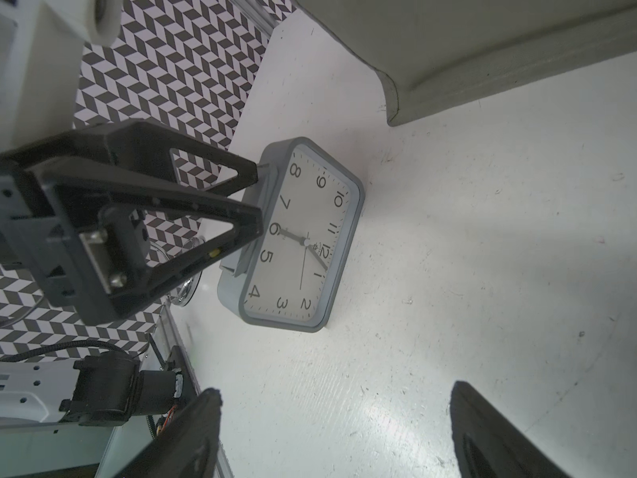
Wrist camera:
Operator: For alignment with the rectangular plastic alarm clock at (301, 235), is a left correction of the hand required? Write 1 for yes and 0 for no.
Robot: 1
Operator: Report the depth value at the rectangular plastic alarm clock at (301, 235). Use inches. Leave out the unit.
Robot: 8.9
